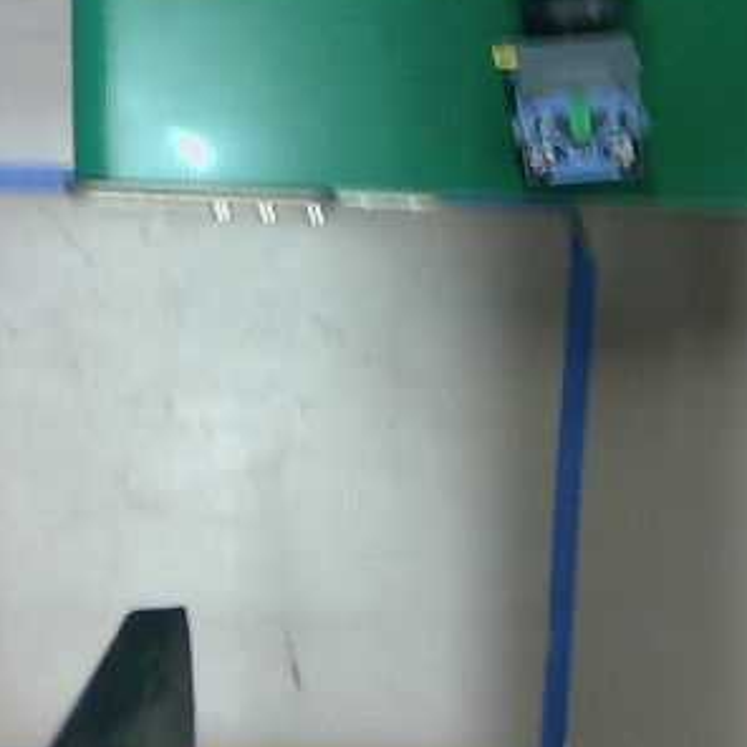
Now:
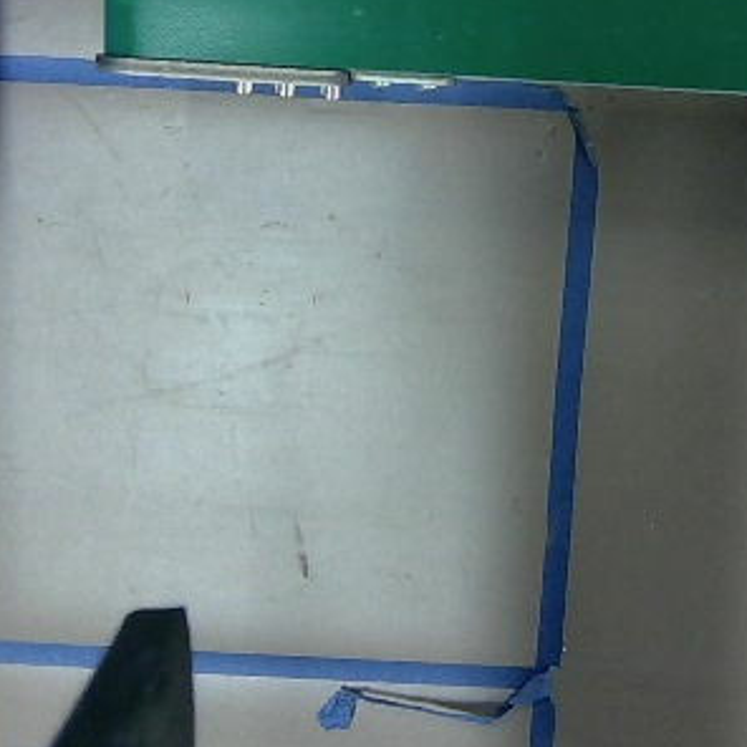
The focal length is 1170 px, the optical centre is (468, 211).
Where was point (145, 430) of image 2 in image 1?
[127, 542]
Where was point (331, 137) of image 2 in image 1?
[316, 240]
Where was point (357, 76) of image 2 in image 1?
[339, 192]
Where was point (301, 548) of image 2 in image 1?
[292, 658]
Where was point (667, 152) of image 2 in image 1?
[666, 248]
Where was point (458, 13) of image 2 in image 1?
[444, 130]
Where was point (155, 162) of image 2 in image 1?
[132, 268]
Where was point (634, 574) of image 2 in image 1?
[638, 678]
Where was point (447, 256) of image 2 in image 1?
[439, 358]
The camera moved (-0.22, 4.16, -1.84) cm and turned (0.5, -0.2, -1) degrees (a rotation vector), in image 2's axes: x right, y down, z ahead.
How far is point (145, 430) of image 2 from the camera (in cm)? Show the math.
In image 1: (127, 542)
Lens distortion: small
Corrected for the turn = (127, 542) rotated by (-0.5, 0.2, 1) degrees = (125, 547)
Shift in y = 547 − 430 = 117 px
Pixels from centre = 547 − 211 = 336 px
Depth = (focal length × move down − pixels from centre × move ahead) ÷ shift = (1170 × 4.16 − 336 × (-1.84)) ÷ 117 = (4867.2 − (-618.24)) ÷ 117 = 5485.44 ÷ 117 = 46.9 cm
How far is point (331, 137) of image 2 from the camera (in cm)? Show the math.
In image 1: (316, 240)
Lens distortion: small
Corrected for the turn = (316, 240) rotated by (-0.5, 0.2, 1) degrees = (320, 248)
Shift in y = 248 − 137 = 111 px
Pixels from centre = 248 − 211 = 37 px
Depth = (focal length × move down − pixels from centre × move ahead) ÷ shift = (1170 × 4.16 − 37 × (-1.84)) ÷ 111 = (4867.2 − (-68.08)) ÷ 111 = 4935.28 ÷ 111 = 44.5 cm
